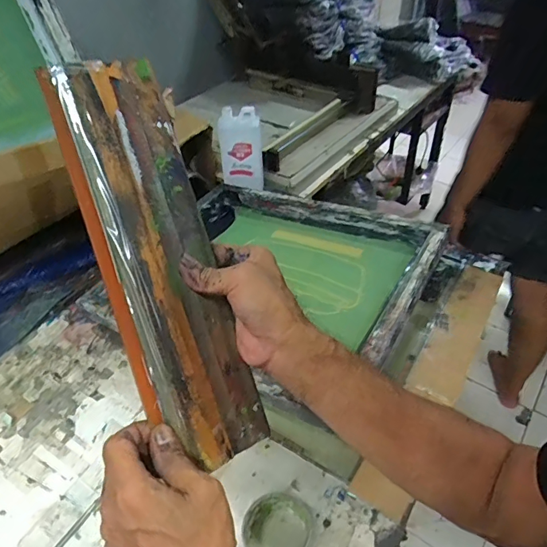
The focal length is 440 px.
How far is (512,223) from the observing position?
1197mm

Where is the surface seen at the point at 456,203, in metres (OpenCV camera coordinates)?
(0.530, -0.202, 1.277)

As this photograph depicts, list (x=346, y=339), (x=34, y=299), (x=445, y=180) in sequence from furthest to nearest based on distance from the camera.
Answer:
(x=445, y=180) > (x=34, y=299) > (x=346, y=339)

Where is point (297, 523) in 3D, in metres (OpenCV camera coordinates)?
(0.031, 0.329, 0.582)

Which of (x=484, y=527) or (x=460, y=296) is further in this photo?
(x=460, y=296)

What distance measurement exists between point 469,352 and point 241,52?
1.301m

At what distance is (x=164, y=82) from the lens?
1733 mm

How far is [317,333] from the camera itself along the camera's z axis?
0.344 m

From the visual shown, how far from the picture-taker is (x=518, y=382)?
1.503 meters

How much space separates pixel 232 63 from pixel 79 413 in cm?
134.8

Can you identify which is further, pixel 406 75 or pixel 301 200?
pixel 406 75

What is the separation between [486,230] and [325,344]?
3.524 feet

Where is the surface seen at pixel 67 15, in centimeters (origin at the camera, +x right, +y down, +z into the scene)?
(-71.9, -90.4, 154.3)

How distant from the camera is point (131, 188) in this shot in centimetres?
34.9

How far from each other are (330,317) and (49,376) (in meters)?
0.491

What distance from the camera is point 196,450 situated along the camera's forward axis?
0.333m

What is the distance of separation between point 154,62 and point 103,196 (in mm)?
1568

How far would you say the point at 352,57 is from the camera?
4.696 ft

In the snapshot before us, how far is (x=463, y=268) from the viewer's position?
0.911 m

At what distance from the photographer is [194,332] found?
35.7 centimetres

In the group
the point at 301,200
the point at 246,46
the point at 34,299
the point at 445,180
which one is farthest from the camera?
the point at 445,180

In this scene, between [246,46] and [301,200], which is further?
[246,46]

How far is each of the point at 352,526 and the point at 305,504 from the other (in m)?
0.065
